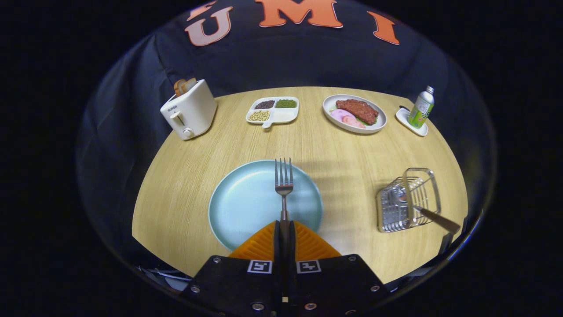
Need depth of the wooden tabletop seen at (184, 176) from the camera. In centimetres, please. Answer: Roughly 31.1 centimetres
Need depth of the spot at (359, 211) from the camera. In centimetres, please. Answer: Roughly 22.4 centimetres
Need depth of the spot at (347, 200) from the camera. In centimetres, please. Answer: Roughly 24.0 centimetres
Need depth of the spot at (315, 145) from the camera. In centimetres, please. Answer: Roughly 33.2 centimetres
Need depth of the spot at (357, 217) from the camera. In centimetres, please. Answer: Roughly 21.7 centimetres
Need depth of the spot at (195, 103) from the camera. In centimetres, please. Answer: Roughly 32.4 centimetres
